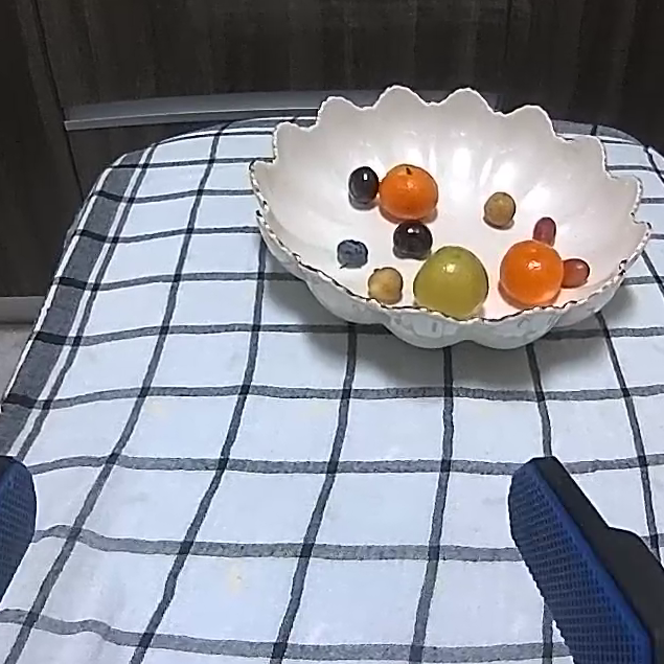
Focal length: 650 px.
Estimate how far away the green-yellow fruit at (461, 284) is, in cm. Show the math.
Physical size ≈ 4.7 cm
Endpoints: (418, 270), (488, 293)
Size in pixels = √((488 - 418)² + (293 - 270)²) = 74 px
Depth = focal length × physical size / size in pixels = 650 × 4.7 / 74 = 41.3 cm
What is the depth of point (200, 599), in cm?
28.4
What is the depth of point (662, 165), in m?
0.55
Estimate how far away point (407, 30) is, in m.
0.74
